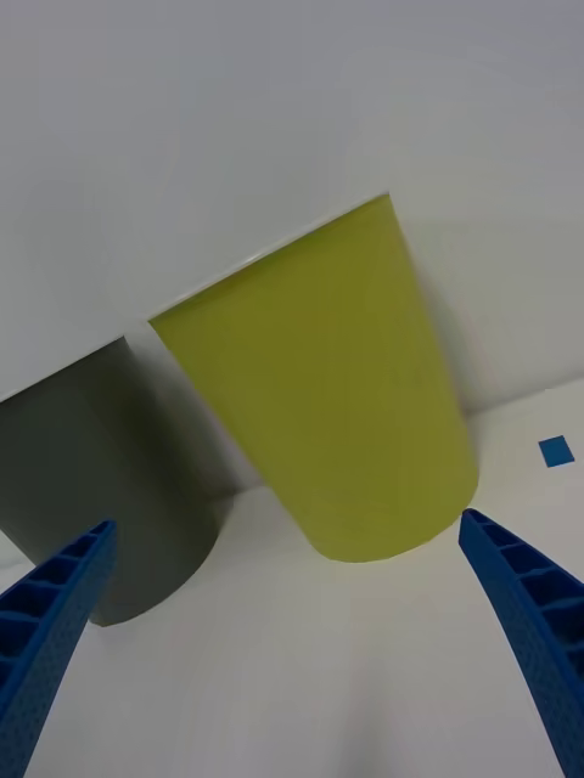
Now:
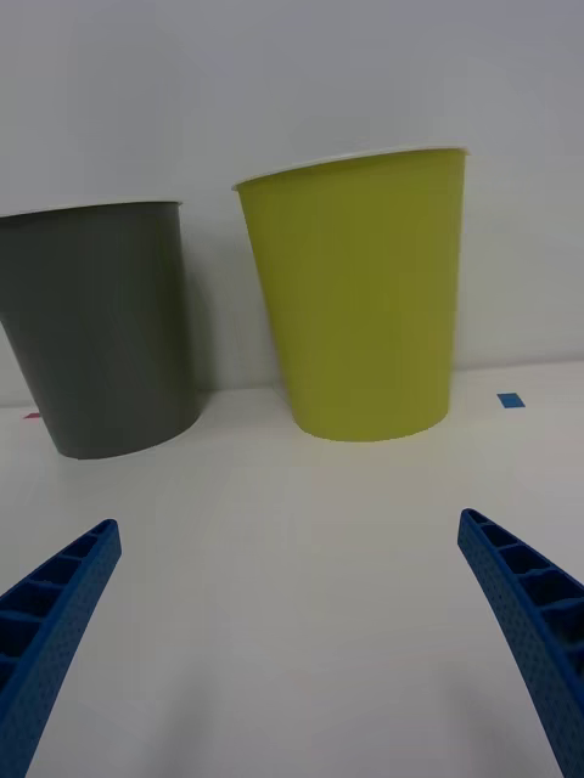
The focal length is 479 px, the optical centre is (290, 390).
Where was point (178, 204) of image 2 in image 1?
[121, 339]
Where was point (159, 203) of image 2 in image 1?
[91, 355]
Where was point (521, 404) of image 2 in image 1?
[569, 456]
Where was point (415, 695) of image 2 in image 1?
out of view
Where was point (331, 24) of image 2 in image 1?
[213, 93]
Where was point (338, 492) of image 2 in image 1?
[341, 663]
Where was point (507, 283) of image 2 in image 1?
[520, 294]
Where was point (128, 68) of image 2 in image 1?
[42, 215]
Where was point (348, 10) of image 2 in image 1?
[224, 71]
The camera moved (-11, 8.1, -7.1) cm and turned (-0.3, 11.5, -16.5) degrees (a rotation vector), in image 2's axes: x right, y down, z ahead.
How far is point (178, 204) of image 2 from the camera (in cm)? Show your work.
Same point in image 1: (121, 339)
Lens distortion: small
Corrected for the turn = (121, 339) rotated by (0.3, -11.5, 16.5) degrees = (29, 267)
Parallax in x = 29 - 178 = -149 px
Pixels from centre = 29 - 290 = -261 px
Depth = (focal length * move right - pixels from centre * move ahead) / parallax = (479 * (-11) - (-261) * (-7.1)) / (-149) = (-5269 - 1853.1) / (-149) = -7122.1 / (-149) = 47.8 cm
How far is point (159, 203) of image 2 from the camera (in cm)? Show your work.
Same point in image 1: (91, 355)
Lens distortion: small
Corrected for the turn = (91, 355) rotated by (0.3, -11.5, 16.5) degrees = (-11, 272)
Parallax in x = -11 - 159 = -170 px
Pixels from centre = -11 - 290 = -301 px
Depth = (focal length * move right - pixels from centre * move ahead) / parallax = (479 * (-11) - (-301) * (-7.1)) / (-170) = (-5269 - 2137.1) / (-170) = -7406.1 / (-170) = 43.6 cm
